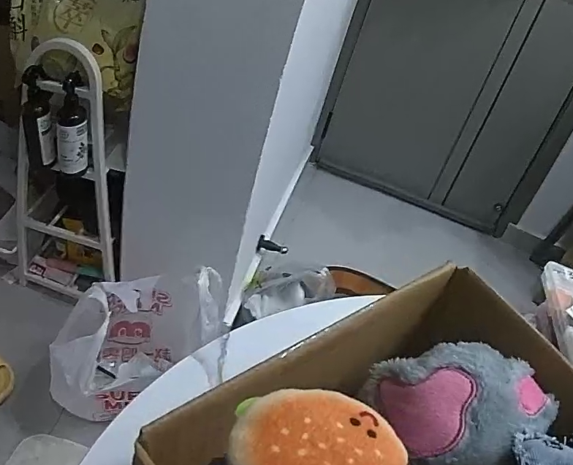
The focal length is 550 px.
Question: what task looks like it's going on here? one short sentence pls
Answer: It looks like plush toys are being packed into or taken out of a cardboard box.

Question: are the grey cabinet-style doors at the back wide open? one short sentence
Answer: No, the grey doors are closed.

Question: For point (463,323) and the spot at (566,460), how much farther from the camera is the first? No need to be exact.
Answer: Around 0.09 metres deeper.

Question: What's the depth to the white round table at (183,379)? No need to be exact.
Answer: It's about 0.31 metres away.

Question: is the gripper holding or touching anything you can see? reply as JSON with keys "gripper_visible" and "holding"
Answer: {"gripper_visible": false, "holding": null}

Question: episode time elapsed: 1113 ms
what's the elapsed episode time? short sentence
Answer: The elapsed episode time is 1113 ms.

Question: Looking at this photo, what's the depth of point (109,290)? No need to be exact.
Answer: The depth is 0.92 metres.

